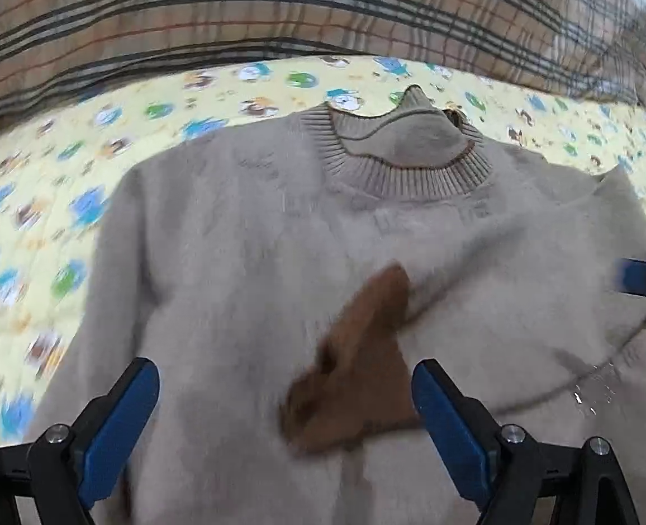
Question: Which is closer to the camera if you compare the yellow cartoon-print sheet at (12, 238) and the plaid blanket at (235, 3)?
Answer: The yellow cartoon-print sheet.

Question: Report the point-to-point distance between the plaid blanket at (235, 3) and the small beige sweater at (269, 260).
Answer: 241 millimeters.

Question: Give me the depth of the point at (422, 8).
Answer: 262 millimeters.

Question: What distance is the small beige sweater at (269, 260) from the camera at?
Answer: 180 millimeters.

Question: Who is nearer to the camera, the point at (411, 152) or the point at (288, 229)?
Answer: The point at (288, 229).

